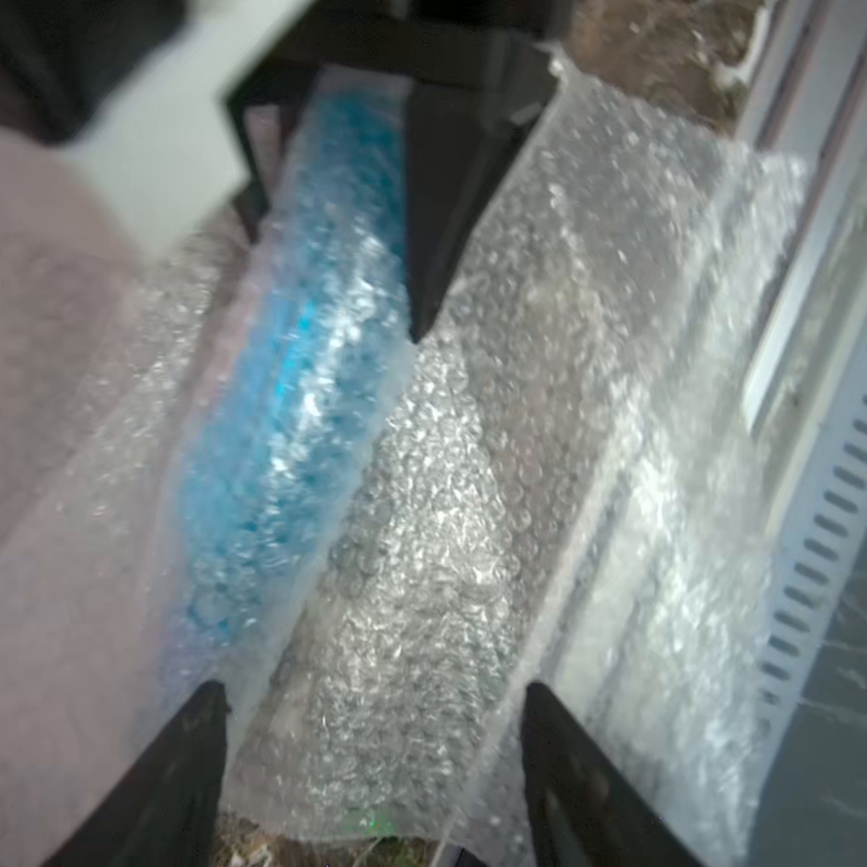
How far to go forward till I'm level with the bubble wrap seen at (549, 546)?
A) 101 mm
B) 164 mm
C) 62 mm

A)

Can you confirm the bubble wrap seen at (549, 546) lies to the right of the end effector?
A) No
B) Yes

B)

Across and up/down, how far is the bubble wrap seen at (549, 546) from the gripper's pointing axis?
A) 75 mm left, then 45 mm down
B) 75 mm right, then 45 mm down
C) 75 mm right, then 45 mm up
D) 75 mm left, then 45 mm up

B)

